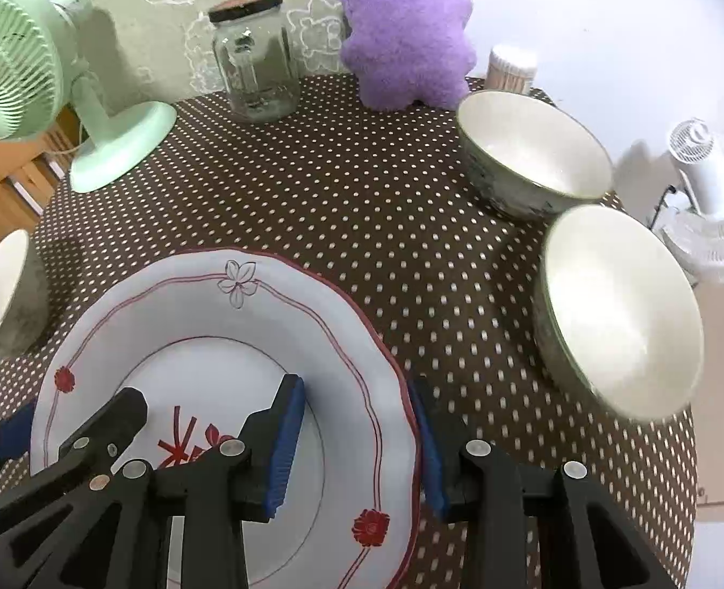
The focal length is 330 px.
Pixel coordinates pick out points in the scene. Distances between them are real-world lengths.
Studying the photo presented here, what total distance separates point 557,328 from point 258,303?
126 millimetres

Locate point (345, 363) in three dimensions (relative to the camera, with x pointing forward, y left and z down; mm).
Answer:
(109, 6, 23)

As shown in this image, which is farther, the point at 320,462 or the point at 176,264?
the point at 176,264

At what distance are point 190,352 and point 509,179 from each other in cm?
19.6

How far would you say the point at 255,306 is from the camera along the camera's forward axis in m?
0.131

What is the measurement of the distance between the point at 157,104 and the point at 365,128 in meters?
0.295

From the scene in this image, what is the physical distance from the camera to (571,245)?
0.156m

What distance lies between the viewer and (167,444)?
0.381ft

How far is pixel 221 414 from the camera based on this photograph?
0.123m

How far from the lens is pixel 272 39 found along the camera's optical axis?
0.225 meters

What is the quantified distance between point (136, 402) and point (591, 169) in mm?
314

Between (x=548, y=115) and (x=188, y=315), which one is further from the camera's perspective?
(x=548, y=115)

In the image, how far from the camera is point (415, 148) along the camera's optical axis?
280mm

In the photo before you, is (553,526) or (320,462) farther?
(320,462)

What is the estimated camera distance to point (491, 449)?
7.3cm

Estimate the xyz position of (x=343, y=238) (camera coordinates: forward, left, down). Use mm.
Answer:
(234, 13, -40)

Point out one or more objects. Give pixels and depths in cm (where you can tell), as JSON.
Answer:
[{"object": "white fan", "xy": [716, 201]}, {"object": "white plate", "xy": [184, 320], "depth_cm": 13.7}]

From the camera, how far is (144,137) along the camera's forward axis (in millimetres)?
300
